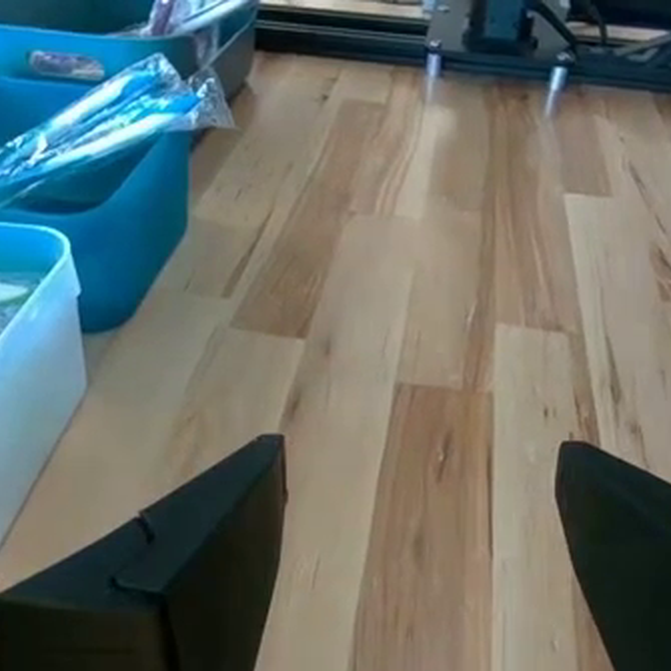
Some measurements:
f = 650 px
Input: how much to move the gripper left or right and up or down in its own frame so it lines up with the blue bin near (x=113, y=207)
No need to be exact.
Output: left 114 mm / up 27 mm
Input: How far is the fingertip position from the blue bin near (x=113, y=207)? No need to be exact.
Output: 209 mm
